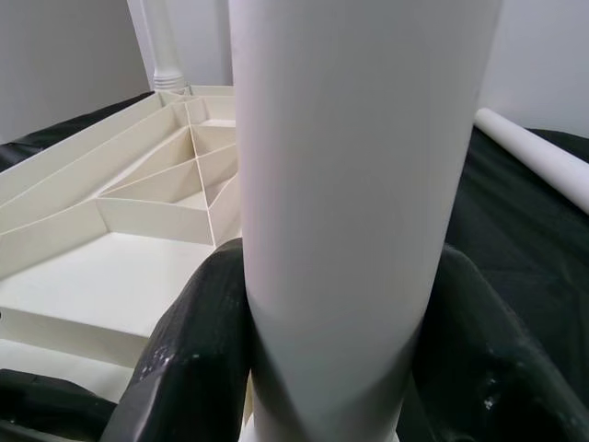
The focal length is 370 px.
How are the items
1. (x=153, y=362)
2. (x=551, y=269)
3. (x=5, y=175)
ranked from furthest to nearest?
(x=5, y=175) > (x=551, y=269) > (x=153, y=362)

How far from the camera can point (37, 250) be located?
0.280m

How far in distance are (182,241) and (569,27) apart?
41.7 cm

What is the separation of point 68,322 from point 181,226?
103 millimetres

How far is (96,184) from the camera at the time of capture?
0.368m

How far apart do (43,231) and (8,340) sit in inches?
3.28

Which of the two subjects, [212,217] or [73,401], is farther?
[212,217]

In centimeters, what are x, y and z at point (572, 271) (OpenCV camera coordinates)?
(17.5, 3.6, 22.8)

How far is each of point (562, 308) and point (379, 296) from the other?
0.669 ft

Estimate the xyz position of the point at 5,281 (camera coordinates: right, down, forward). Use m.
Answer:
(-0.207, 0.049, 0.265)

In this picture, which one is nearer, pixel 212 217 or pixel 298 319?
pixel 298 319

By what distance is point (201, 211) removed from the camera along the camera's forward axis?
278 millimetres

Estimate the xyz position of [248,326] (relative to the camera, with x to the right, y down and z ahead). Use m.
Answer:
(-0.008, 0.021, 0.068)

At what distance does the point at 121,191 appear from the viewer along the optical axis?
31.0cm

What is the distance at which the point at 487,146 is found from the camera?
1.273ft

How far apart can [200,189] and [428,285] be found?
309 millimetres

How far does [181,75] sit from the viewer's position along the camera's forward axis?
543 mm

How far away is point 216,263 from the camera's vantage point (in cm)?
7.0

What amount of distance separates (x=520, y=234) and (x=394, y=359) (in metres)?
0.244

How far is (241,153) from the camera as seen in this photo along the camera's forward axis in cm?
5.8

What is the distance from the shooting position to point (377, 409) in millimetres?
68

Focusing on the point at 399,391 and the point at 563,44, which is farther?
the point at 563,44

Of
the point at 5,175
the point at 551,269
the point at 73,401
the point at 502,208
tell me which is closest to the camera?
the point at 73,401
